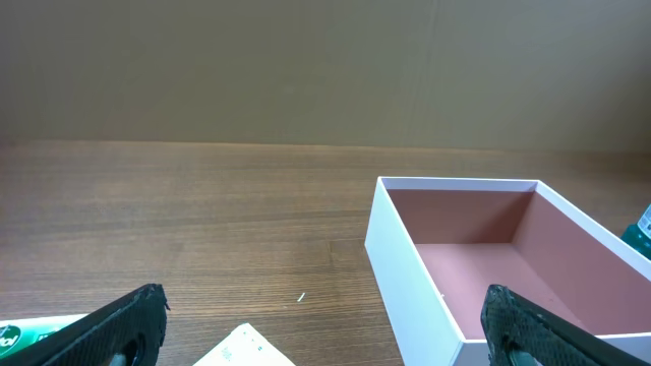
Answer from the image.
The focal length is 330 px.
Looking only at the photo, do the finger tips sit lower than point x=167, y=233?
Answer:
Yes.
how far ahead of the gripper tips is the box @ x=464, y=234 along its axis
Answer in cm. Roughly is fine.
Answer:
I'd say 26 cm.
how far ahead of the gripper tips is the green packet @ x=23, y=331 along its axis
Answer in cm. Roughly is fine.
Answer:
I'd say 9 cm.
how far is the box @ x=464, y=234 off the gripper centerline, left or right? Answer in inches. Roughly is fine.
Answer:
7 in to the right, roughly.
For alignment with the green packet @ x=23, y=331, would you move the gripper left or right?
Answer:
I'm going with left.
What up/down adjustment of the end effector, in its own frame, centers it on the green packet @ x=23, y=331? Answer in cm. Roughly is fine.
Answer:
It's 12 cm down.
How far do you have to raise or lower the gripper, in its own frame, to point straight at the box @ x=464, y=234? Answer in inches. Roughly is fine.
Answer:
It's 6 in down.
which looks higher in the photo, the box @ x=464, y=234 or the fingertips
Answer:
The box @ x=464, y=234 is higher in the photo.
